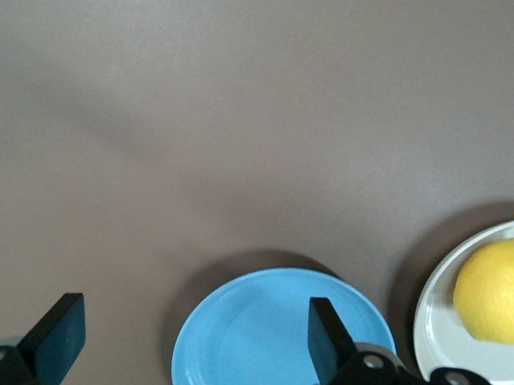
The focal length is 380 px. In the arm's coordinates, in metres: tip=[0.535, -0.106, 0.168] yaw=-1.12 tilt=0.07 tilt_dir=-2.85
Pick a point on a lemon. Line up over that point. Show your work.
Lemon: at (498, 290)
Spot straight below the gripper: (211, 211)
Offset right in the picture ≈ 0.215 m
Offset up in the picture ≈ -0.050 m
Picture right, in the arm's axes = (cos(yaw), sin(yaw)) = (cos(-1.12), sin(-1.12)) = (0.436, -0.900)
Picture up, in the arm's axes = (-sin(yaw), cos(yaw)) = (0.900, 0.436)
Move = offset right * picture right + offset up * picture up = 0.215 * (0.436, -0.900) + (-0.050) * (0.900, 0.436) = (0.049, -0.215) m
New position = tip + move = (0.535, -0.106) + (0.049, -0.215) = (0.584, -0.321) m
Length of the move = sqrt(0.049^2 + (-0.215)^2) = 0.221 m
Lined up before moving (within 0.02 m)? 0.221 >= 0.02, so no
